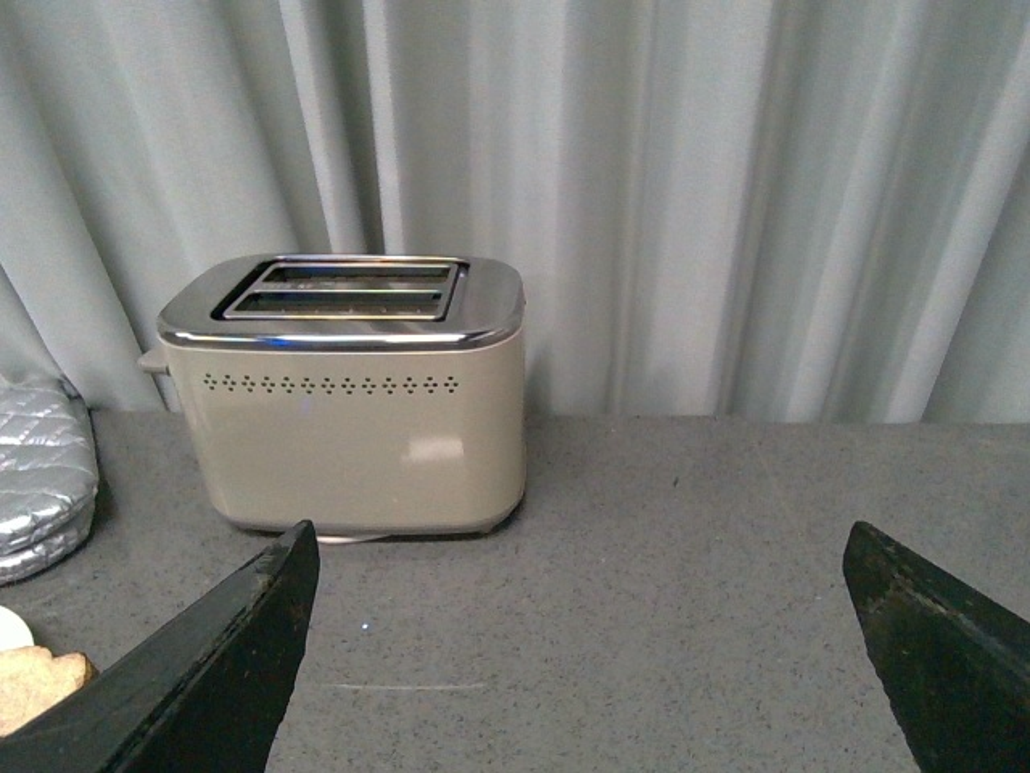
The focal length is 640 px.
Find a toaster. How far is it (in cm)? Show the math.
Position in the image: (346, 395)
Opposite edges: (179, 396), (523, 396)
Apparent span = 523 - 179 = 344 px
Actual span ~ 23.6 cm
Depth = focal length * actual span / apparent span = 640 * 23.6 / 344 = 43.9 cm
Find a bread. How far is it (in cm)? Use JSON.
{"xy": [31, 683], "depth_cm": 37.1}
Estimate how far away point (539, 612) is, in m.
0.442
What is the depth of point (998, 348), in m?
0.627
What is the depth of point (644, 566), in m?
0.478
